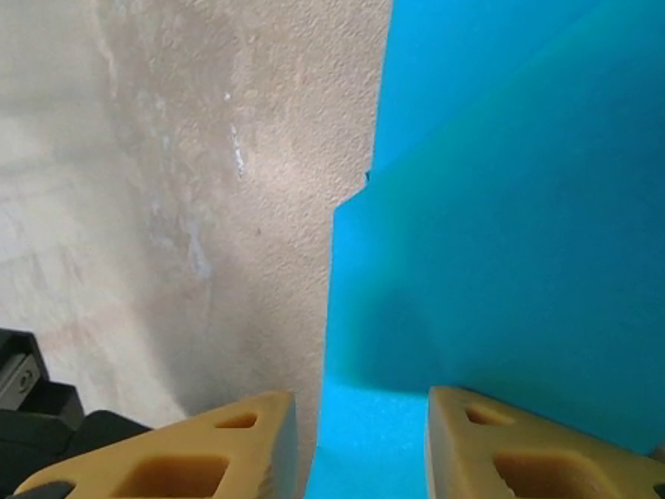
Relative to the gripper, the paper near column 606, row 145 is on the right.
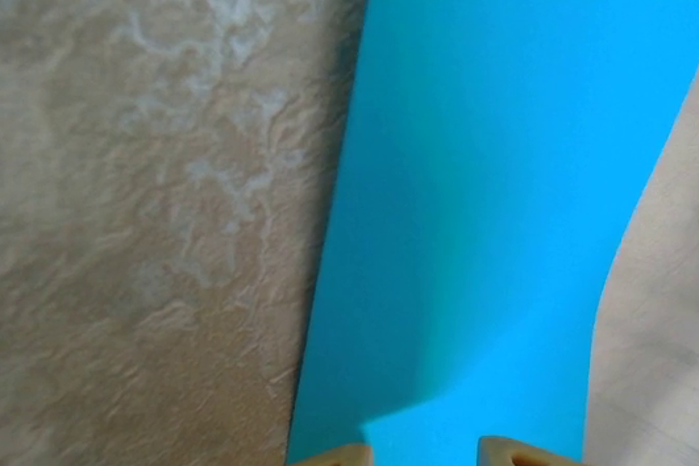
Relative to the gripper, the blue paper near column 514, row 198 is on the right.
